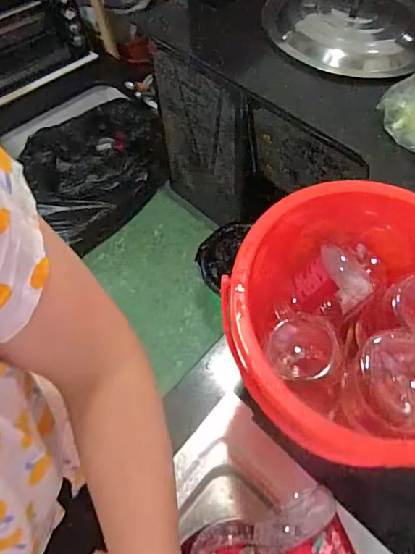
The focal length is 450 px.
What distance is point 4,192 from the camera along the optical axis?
25.1 centimetres

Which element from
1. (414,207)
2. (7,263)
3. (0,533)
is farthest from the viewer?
(414,207)

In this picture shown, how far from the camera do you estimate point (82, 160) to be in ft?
5.61

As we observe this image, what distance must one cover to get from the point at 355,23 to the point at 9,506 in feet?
3.63

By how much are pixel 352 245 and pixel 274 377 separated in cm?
22.5

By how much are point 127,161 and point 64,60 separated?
0.48 metres

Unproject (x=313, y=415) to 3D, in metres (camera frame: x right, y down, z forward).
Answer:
(0.094, 0.116, 0.410)

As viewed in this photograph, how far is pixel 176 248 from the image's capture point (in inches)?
64.09

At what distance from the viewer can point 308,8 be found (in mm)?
1043

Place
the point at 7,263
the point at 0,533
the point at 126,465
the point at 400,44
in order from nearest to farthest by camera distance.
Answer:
the point at 7,263, the point at 0,533, the point at 126,465, the point at 400,44

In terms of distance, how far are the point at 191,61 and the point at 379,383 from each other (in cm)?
92.8

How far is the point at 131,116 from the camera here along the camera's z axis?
160.9cm

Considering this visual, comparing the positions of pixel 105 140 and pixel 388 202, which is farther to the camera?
pixel 105 140

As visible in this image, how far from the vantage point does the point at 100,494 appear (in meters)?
0.39

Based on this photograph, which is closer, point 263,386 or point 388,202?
point 263,386

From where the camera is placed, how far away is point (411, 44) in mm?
942

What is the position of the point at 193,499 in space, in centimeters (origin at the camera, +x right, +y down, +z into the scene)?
(-1.3, 26.9, 63.2)

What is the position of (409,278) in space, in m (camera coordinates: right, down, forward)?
(0.239, 0.000, 0.516)

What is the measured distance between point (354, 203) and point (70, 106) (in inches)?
58.95

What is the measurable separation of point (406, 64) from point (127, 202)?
109.7cm

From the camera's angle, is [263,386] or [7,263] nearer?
[7,263]

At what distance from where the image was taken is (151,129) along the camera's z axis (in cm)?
156.9

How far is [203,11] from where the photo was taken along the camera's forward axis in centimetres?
145.2
